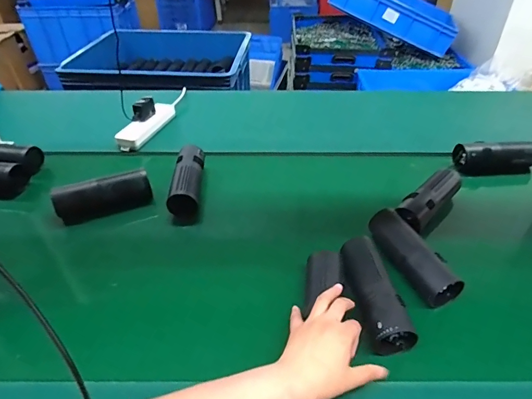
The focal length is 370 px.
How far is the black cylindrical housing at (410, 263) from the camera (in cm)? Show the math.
Opposite edges: (374, 214), (451, 300)
Actual span ~ 17.6 cm
Span in pixels = sqrt((451 - 374)**2 + (300 - 214)**2) = 115 px
Depth = focal length * actual span / span in pixels = 370 * 17.6 / 115 = 56.6 cm
